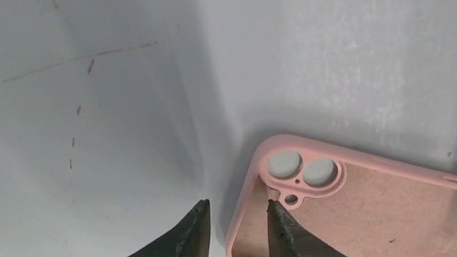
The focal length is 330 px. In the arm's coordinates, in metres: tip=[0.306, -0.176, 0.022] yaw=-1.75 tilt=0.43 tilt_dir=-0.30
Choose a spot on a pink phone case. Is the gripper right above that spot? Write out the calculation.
Pink phone case: at (387, 212)
Where the gripper would land: (235, 193)
Error right in the image ≈ 0.075 m
Error up in the image ≈ -0.013 m
Image right, in the arm's axes = (cos(yaw), sin(yaw)) = (cos(-1.75), sin(-1.75)) = (-0.178, -0.984)
Image up, in the arm's axes = (-sin(yaw), cos(yaw)) = (0.984, -0.178)
Move = error right × image right + error up × image up = 0.075 × (-0.178, -0.984) + (-0.013) × (0.984, -0.178) = (-0.026, -0.071) m
New position = tip + move = (0.306, -0.176) + (-0.026, -0.071) = (0.280, -0.247) m
Distance to move = √((-0.026)² + (-0.071)²) = 0.076 m
Lined up (within 0.02 m)? 0.076 ≥ 0.02, so no
